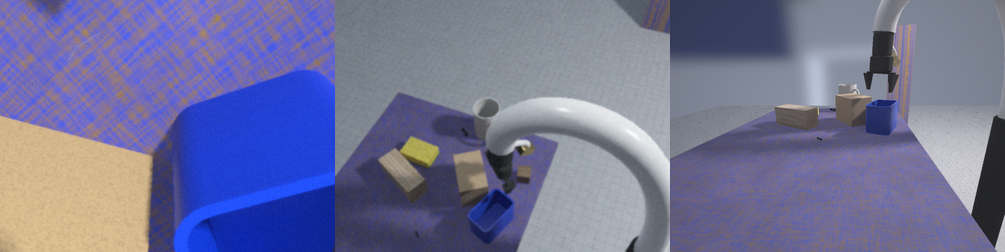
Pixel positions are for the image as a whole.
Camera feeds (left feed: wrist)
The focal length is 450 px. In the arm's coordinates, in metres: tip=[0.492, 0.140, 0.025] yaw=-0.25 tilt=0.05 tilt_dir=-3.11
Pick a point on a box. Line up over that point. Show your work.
Box: pixel (28, 237)
Where the gripper would land: (159, 87)
Error right in the picture ≈ -0.040 m
Error up in the picture ≈ -0.025 m
Picture right, in the arm's axes = (cos(yaw), sin(yaw)) = (cos(-0.25), sin(-0.25)) = (0.969, -0.247)
Picture up, in the arm's axes = (-sin(yaw), cos(yaw)) = (0.247, 0.969)
Move = error right · picture right + error up · picture up = -0.040 · (0.969, -0.247) + (-0.025) · (0.247, 0.969) = (-0.045, -0.014) m
Goal = tip + move = (0.492, 0.140) + (-0.045, -0.014) = (0.447, 0.126) m
Length of the move = √((-0.045)² + (-0.014)²) = 0.047 m
Lined up to begin with (within 0.02 m)? 0.047 ≥ 0.02, so no
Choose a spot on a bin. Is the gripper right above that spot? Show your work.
Bin: pixel (284, 241)
Where the gripper would land: (159, 87)
Error right in the picture ≈ 0.069 m
Error up in the picture ≈ -0.078 m
Picture right, in the arm's axes = (cos(yaw), sin(yaw)) = (cos(-0.25), sin(-0.25)) = (0.969, -0.247)
Picture up, in the arm's axes = (-sin(yaw), cos(yaw)) = (0.247, 0.969)
Move = error right · picture right + error up · picture up = 0.069 · (0.969, -0.247) + (-0.078) · (0.247, 0.969) = (0.048, -0.093) m
Goal = tip + move = (0.492, 0.140) + (0.048, -0.093) = (0.540, 0.047) m
Length of the move = √(0.048² + (-0.093)²) = 0.105 m
Lined up (within 0.02 m)? 0.105 ≥ 0.02, so no
